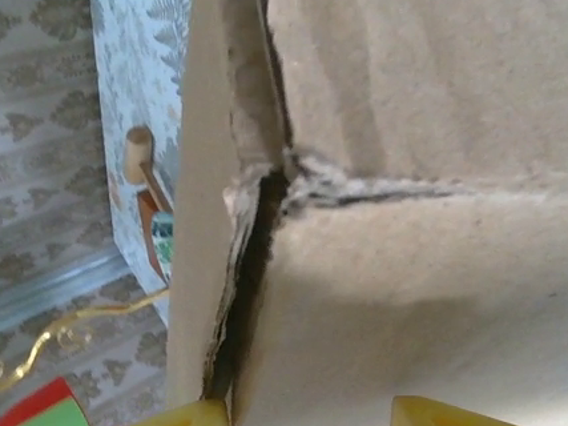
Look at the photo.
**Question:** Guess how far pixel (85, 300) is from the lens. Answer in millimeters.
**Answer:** 923

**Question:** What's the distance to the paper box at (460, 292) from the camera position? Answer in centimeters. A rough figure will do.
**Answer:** 7

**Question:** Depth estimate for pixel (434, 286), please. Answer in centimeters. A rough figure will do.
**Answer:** 7

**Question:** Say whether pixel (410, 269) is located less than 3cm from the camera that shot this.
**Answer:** no

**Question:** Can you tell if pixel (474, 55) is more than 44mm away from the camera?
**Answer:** yes

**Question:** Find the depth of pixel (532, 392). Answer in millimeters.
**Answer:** 116

